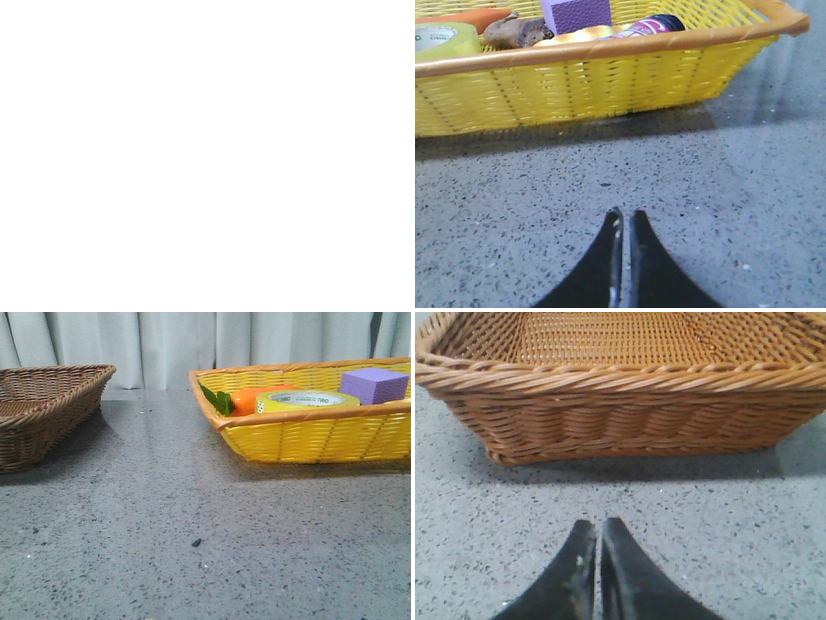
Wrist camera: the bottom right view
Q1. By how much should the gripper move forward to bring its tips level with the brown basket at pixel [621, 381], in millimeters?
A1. Projected onto the approach axis, the distance from the fingertips to the brown basket at pixel [621, 381] comes to 76 mm.

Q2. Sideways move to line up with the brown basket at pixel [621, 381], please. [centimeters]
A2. Taken left-right from the claw, the brown basket at pixel [621, 381] is located 1.2 cm right.

